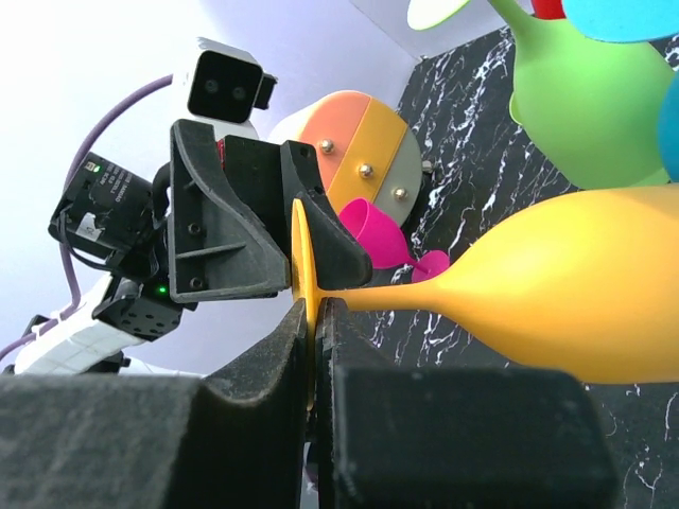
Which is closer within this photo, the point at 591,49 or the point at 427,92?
the point at 591,49

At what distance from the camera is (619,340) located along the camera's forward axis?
138 millimetres

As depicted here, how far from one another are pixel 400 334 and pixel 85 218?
1.539 feet

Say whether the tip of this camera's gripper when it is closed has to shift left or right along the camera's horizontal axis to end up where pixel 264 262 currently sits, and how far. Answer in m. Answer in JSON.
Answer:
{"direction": "left", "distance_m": 0.025}

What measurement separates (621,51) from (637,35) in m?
0.12

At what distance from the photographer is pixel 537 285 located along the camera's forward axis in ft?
0.47

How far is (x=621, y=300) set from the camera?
13.6cm

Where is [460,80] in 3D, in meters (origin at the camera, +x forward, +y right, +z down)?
(0.796, 0.232, -0.343)

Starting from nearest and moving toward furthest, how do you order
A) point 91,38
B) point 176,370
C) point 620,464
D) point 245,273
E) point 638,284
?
point 638,284 → point 245,273 → point 620,464 → point 91,38 → point 176,370

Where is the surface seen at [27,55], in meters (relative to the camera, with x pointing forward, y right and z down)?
(0.654, -0.496, -0.321)

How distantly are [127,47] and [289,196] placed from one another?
0.66m

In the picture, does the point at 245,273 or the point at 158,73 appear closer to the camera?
the point at 245,273

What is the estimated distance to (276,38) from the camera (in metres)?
0.84

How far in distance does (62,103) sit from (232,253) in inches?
26.66

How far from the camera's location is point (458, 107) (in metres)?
0.76

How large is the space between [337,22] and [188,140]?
0.82m

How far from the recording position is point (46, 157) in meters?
0.68

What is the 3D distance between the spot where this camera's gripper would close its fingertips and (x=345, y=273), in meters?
0.07

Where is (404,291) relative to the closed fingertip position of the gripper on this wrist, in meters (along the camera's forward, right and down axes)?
(0.011, 0.033, -0.004)

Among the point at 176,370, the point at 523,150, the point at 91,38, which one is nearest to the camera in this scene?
the point at 523,150

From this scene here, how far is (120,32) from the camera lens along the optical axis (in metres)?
0.71

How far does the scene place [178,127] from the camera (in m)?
0.22

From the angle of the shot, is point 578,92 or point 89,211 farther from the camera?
point 89,211

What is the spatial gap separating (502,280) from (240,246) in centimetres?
11.8

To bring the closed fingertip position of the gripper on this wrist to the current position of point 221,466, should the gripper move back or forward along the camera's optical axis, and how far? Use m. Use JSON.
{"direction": "back", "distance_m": 0.115}

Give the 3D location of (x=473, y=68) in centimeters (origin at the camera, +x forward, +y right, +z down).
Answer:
(77.5, 25.0, -35.6)

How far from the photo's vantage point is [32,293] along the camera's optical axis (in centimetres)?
70.2
